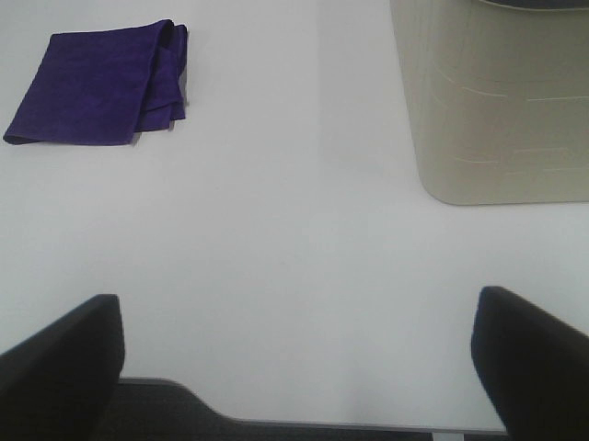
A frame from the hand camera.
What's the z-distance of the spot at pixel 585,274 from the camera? 13.3 in
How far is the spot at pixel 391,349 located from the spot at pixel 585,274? 6.0 in
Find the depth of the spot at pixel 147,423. 12.3 in
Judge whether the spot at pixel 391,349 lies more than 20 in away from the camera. no
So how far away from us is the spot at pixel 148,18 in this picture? 22.5 in
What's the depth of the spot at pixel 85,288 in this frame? 14.8 in
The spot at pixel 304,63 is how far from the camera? 19.7 in
